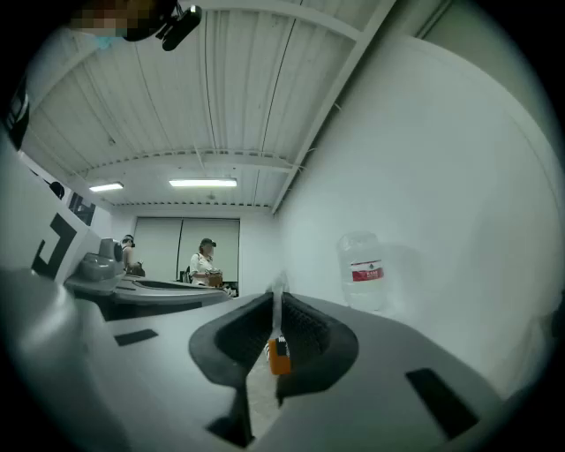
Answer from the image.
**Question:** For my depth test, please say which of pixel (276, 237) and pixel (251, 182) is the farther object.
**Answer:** Pixel (276, 237)

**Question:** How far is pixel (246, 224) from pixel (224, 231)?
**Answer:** Approx. 67 centimeters

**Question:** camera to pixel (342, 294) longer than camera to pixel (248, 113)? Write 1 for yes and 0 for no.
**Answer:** 0

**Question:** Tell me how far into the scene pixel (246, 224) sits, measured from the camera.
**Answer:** Approx. 360 centimeters

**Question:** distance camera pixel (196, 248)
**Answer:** Approx. 325 centimeters

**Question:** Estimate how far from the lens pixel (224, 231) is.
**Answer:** Approx. 357 centimeters

